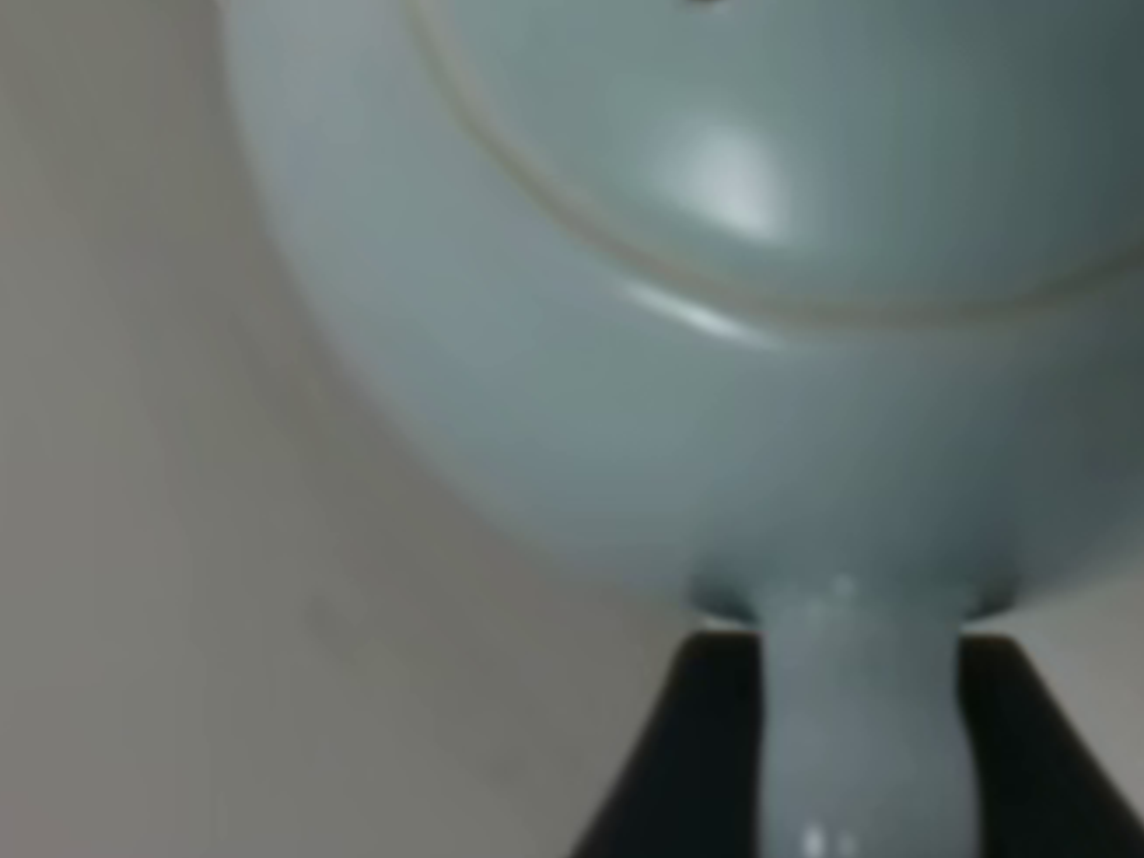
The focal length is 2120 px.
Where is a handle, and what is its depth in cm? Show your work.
Position in the image: (911, 779)
Edges: (760, 803), (977, 803)
Size in pixels = 977 - 760 = 217 px
Real size ≈ 1.0 cm
Distance = focal length · real size / size in pixels = 2120 · 1.0 / 217 = 9.8 cm
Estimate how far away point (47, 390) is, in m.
0.369
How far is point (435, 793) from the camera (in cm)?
37.3
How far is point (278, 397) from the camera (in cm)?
38.5
